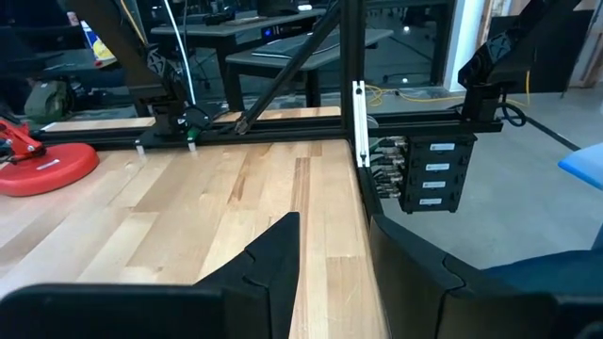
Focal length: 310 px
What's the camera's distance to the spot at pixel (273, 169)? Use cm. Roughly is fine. It's about 52 cm away.
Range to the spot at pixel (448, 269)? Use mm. About 66 mm.
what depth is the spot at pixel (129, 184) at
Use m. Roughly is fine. 0.51 m from the camera.
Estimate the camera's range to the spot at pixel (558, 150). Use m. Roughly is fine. Depth: 2.09 m.
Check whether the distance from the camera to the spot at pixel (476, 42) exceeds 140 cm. yes
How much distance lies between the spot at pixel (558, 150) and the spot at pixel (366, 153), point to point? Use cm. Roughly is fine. Looks like 229 cm.
